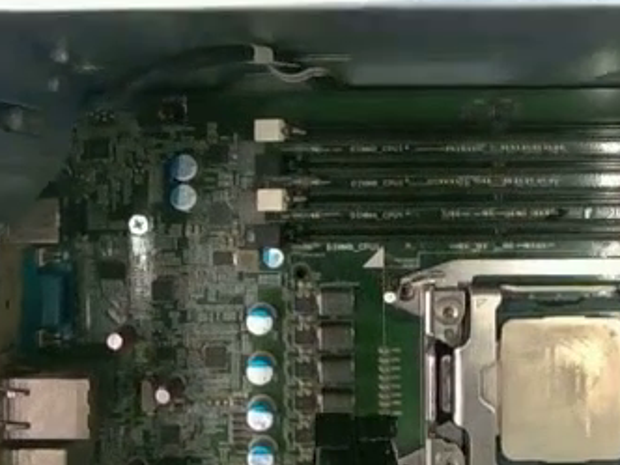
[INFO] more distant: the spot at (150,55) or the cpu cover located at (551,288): The cpu cover located at (551,288).
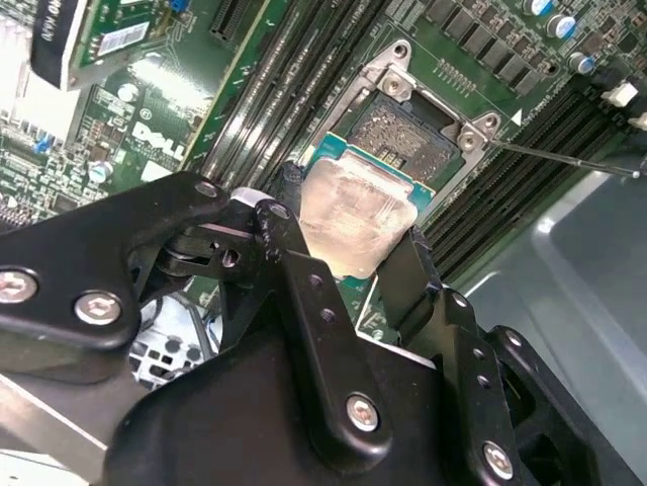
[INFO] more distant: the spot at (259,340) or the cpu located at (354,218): The cpu located at (354,218).
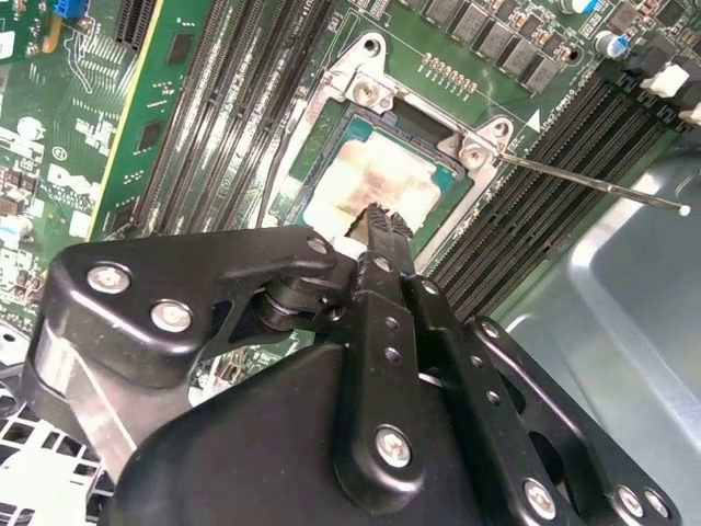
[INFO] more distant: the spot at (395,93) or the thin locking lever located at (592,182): The spot at (395,93).
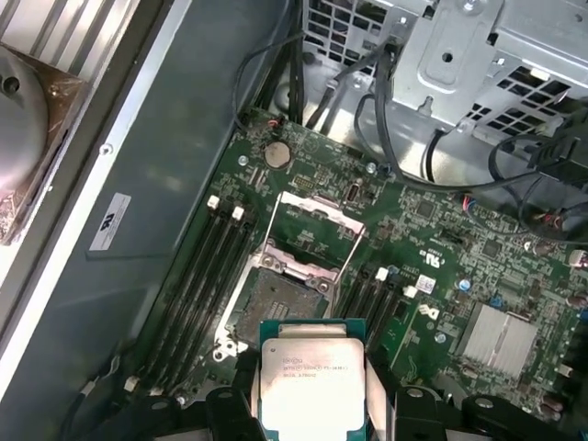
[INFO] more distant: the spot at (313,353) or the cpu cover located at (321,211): The cpu cover located at (321,211).
